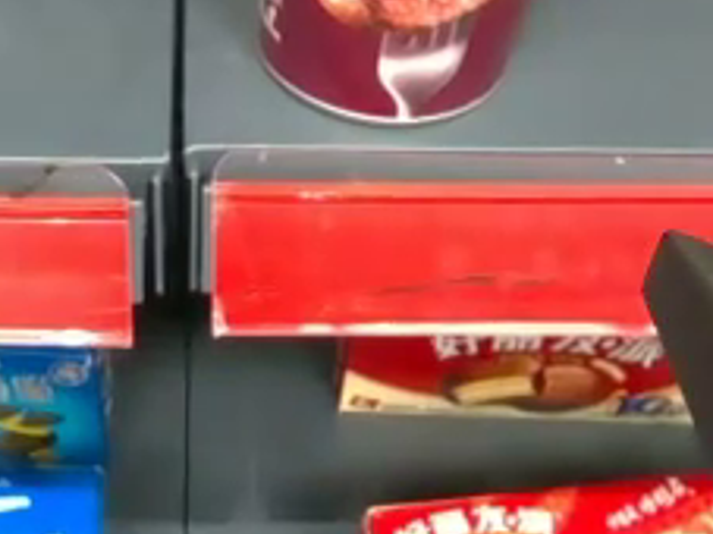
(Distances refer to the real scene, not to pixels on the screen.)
Checking: how far is pixel (x=89, y=375) from pixel (x=532, y=161)?
=> around 35.5 cm
Pixel (x=89, y=375) or pixel (x=259, y=7), which one's closer?
=> pixel (x=259, y=7)
I'd like to know which is nearer the camera: pixel (x=7, y=491) or pixel (x=532, y=161).
=> pixel (x=532, y=161)
Give the 3D distance separating pixel (x=114, y=501) and pixel (x=259, y=7).
=> around 41.7 cm
Estimate how far pixel (x=92, y=369) lies from pixel (x=190, y=51) in the physical scene.
=> around 30.8 cm
Is pixel (x=114, y=501) less than 100 cm from the camera?
=> yes
Who is nearer to the camera, pixel (x=92, y=369) or pixel (x=190, y=51)?
=> pixel (x=190, y=51)
